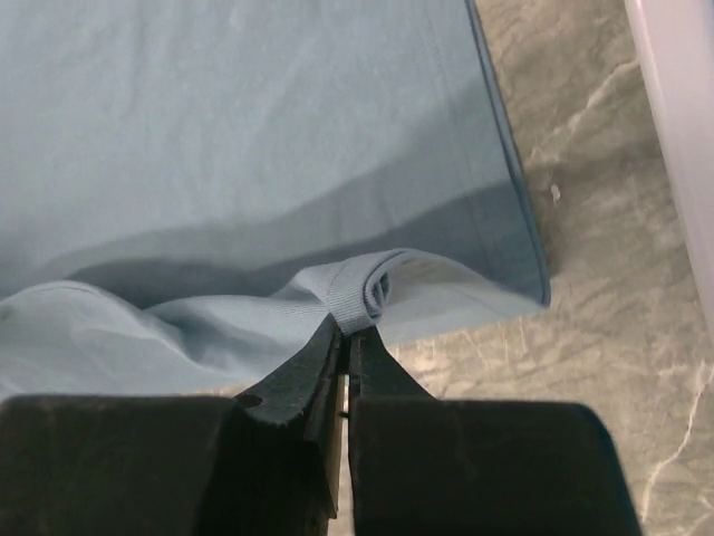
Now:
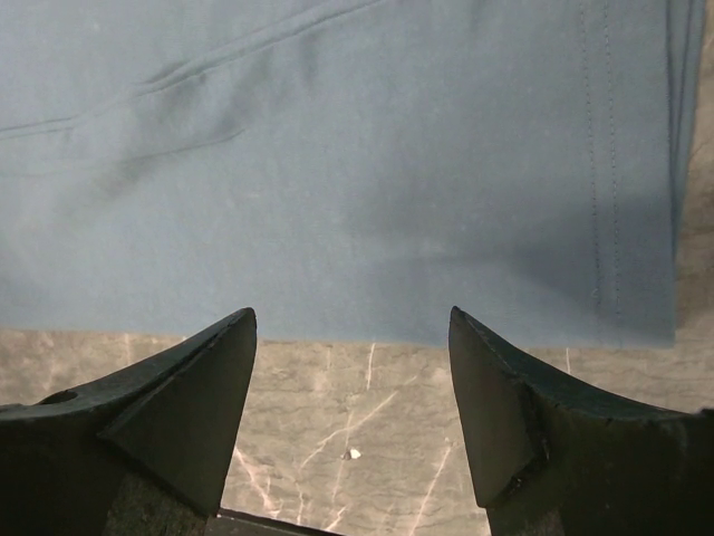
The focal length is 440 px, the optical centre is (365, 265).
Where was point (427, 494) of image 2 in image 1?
out of view
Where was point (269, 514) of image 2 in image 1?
out of view
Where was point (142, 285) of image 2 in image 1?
hidden
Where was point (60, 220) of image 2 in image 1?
hidden
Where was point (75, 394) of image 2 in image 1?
on the gripper
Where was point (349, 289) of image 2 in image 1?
hidden
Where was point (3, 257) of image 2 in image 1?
hidden
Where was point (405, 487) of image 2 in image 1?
out of view
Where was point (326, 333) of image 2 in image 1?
hidden
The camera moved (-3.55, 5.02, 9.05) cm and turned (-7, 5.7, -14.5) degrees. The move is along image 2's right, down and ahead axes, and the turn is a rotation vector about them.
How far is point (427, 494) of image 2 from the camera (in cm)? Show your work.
Same point in image 1: out of view, so can't triangulate
Depth ≈ 24.2 cm
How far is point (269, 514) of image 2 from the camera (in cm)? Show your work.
Same point in image 1: out of view, so can't triangulate
Depth ≈ 30.1 cm
